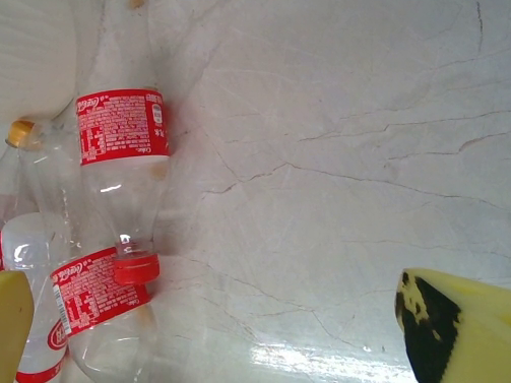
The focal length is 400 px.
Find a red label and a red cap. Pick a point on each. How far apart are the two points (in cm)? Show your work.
Red label: at (122, 124), depth ≈ 26.1 cm
Red cap: at (133, 270), depth ≈ 26.3 cm
Difference across the image ≈ 9.7 cm
Depth difference = 26.3 − 26.1 = 0.2 cm
Straight-line distance = √(difference across the image² + depth difference²) = √(9.7² + 0.2²) = 9.7 cm
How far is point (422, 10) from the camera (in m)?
0.20
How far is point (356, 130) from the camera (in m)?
0.22
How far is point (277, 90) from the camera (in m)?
0.25
